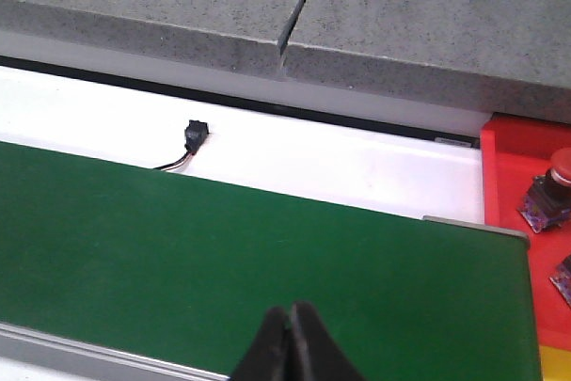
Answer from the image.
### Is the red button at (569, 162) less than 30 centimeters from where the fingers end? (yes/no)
No

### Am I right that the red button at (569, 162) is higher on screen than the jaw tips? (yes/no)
Yes

